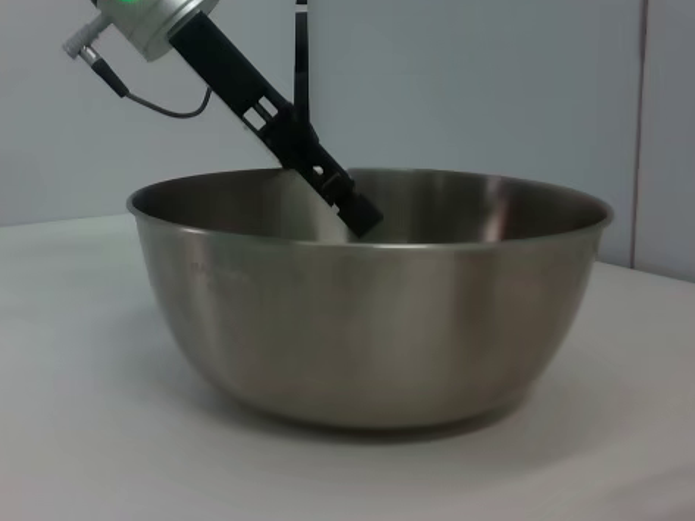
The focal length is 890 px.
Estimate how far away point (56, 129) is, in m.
0.850
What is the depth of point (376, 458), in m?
0.372
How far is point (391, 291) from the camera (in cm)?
34.0
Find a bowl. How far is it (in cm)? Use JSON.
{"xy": [426, 322], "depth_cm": 34.6}
